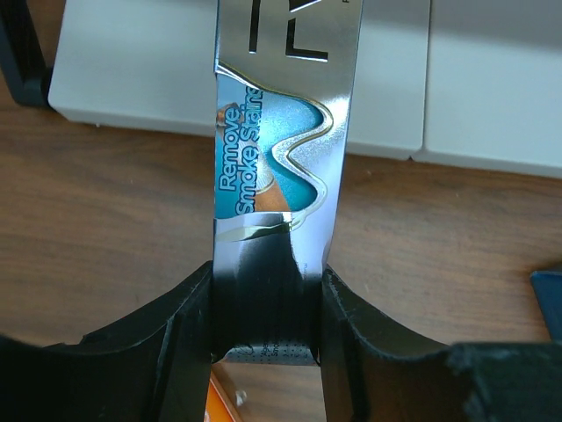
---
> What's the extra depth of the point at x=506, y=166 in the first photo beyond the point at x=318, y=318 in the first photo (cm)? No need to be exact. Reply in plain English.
By about 10 cm.
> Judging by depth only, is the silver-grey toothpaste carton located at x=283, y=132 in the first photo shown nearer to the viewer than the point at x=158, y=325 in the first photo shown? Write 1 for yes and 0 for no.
0
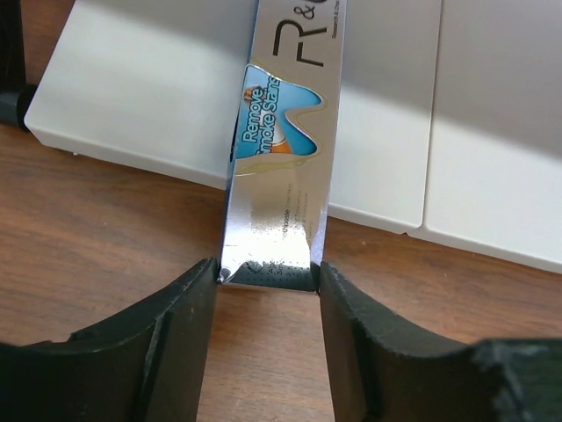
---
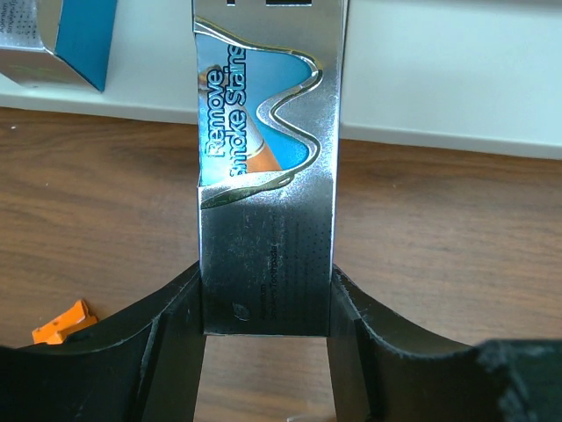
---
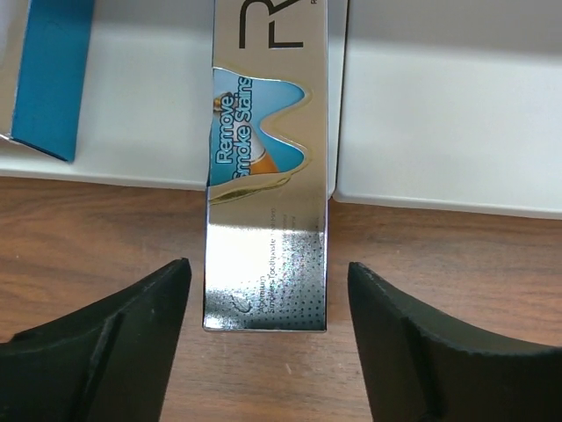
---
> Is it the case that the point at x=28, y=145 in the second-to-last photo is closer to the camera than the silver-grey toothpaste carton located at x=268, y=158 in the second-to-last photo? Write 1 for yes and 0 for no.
0
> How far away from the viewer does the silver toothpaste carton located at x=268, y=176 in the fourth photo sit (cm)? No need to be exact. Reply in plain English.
The silver toothpaste carton located at x=268, y=176 in the fourth photo sits about 13 cm away.
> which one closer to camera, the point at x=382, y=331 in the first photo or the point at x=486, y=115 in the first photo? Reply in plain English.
Pretty sure it's the point at x=382, y=331 in the first photo.
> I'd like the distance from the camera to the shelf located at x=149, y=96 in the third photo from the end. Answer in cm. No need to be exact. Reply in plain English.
It's 19 cm away.
